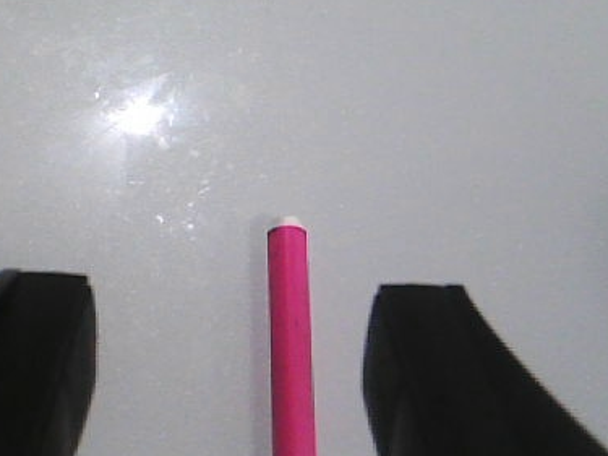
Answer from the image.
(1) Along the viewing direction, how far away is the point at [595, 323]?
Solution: 0.323 m
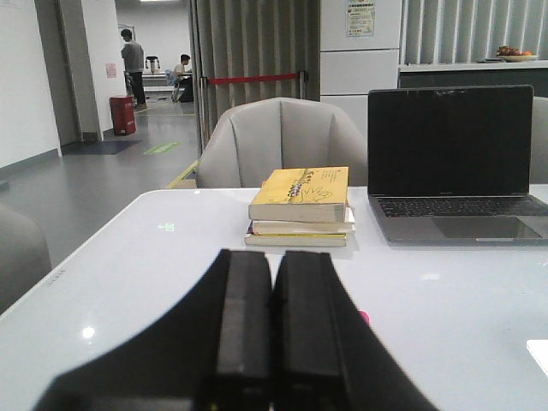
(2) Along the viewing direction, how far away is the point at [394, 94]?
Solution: 0.787 m
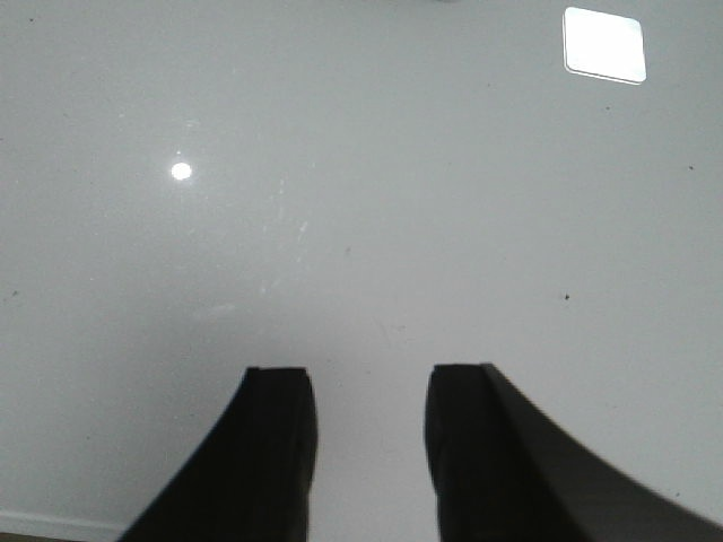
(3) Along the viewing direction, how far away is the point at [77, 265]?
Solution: 0.343 m
